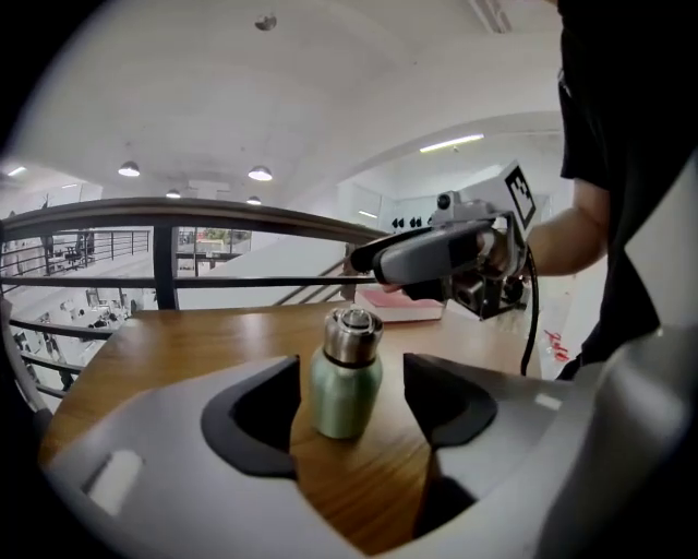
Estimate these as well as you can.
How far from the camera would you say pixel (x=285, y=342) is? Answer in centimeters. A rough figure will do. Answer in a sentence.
Relative to the camera, pixel (x=285, y=342) sits at a depth of 30 cm.
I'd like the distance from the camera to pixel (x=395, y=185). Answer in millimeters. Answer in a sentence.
From the lens, pixel (x=395, y=185) is about 3881 mm away.
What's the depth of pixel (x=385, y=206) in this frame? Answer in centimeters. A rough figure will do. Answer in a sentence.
Pixel (x=385, y=206) lies at roughly 407 cm from the camera.
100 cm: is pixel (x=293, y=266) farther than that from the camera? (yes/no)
yes
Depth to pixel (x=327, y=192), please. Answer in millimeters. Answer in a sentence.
Pixel (x=327, y=192) sits 3375 mm from the camera.
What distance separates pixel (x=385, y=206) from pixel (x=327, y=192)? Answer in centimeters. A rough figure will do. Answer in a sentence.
A straight line from pixel (x=385, y=206) to pixel (x=327, y=192) would be 158 cm long.
